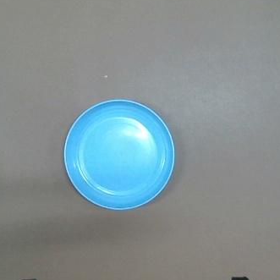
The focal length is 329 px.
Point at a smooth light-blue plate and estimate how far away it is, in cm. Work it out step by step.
Pixel: (119, 153)
Opposite edges: (63, 155), (174, 155)
Size in the image = 174 - 63 = 111 px
Physical size: about 19.8 cm
Distance from the camera = focal length * physical size / size in the image = 329 * 19.8 / 111 = 58.7 cm
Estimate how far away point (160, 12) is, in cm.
58.6
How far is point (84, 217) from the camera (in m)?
0.61
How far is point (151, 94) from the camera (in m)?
0.60
